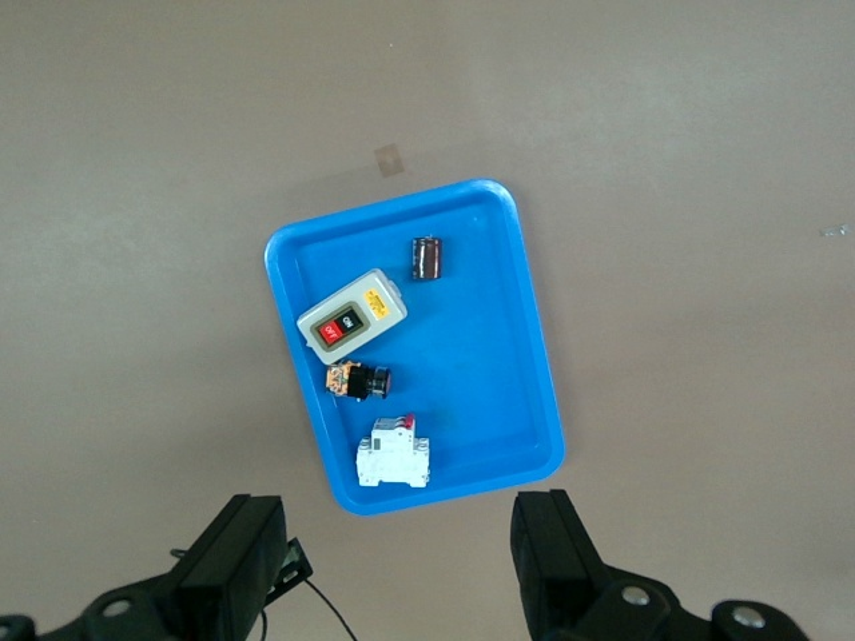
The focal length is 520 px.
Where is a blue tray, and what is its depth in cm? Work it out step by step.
Location: (468, 361)
Edge pixels: (383, 202), (451, 497)
Apparent size = √((451 − 383)² + (497 − 202)²) = 303 px
Real size ≈ 32.9 cm
Depth = focal length × real size / apparent size = 520 × 32.9 / 303 = 56.5 cm
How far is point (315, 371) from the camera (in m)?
0.56
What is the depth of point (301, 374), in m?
0.55
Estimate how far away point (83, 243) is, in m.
0.56
